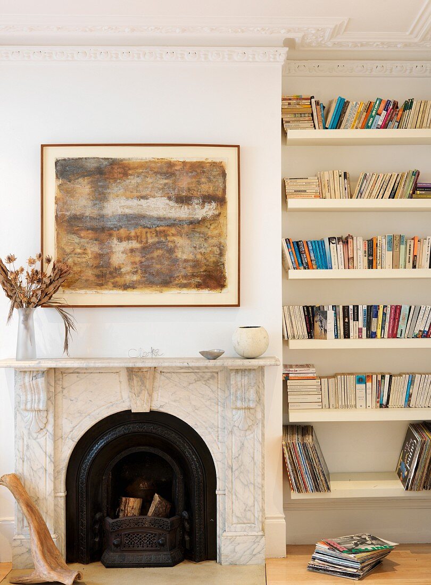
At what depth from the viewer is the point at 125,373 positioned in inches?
107

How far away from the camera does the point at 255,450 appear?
8.95 ft

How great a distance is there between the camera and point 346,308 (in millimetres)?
2982

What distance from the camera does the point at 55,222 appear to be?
276cm

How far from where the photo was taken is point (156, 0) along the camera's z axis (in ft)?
7.95

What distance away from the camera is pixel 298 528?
3062mm

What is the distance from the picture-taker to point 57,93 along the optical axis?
280 cm

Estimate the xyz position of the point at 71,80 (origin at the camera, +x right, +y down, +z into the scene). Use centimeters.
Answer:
(-80, -118, 280)

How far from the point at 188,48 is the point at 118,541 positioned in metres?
2.70

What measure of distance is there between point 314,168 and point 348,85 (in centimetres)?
56

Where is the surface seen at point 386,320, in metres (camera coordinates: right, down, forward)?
(1.01, 0.17, 2.99)

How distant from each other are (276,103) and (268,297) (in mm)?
1088

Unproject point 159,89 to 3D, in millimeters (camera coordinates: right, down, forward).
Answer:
(-313, -1133, 2812)

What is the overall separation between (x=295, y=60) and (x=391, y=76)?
62 centimetres

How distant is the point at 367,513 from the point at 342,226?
1766mm

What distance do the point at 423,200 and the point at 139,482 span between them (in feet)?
7.62

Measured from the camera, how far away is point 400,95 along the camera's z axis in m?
3.16

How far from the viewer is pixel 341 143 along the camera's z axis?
3.09 m
